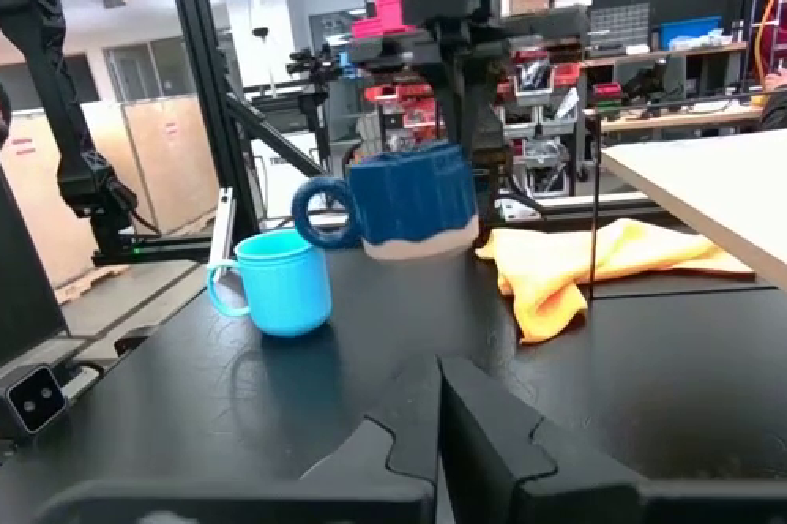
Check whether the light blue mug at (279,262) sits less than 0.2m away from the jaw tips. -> Nope.
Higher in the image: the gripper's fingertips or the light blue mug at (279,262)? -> In the image, the light blue mug at (279,262) appears higher than the gripper's fingertips.
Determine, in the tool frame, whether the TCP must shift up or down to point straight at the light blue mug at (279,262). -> The gripper should go down.
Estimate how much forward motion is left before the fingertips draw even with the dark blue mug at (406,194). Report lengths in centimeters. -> The dark blue mug at (406,194) is 30.9cm ahead.
